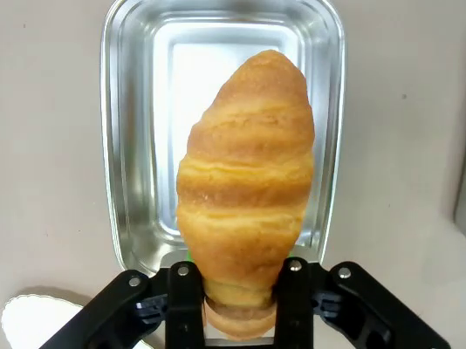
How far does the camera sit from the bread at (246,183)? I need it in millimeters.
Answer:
105
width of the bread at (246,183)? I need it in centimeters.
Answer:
4.9
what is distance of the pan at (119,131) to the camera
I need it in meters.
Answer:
0.172
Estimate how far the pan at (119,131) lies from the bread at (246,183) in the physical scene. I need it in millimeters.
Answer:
97
